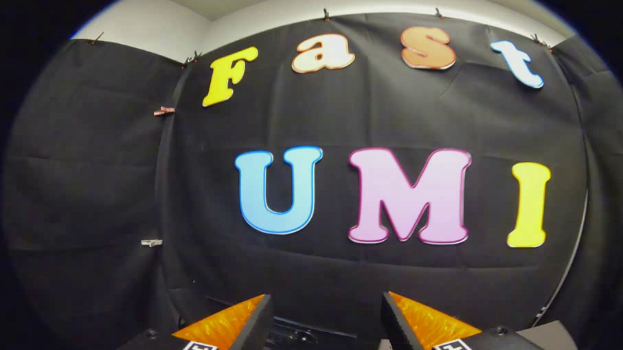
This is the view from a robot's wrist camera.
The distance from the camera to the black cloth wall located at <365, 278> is 585 millimetres.
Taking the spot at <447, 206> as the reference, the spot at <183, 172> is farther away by 368 millimetres.
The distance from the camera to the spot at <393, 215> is 591 millimetres.
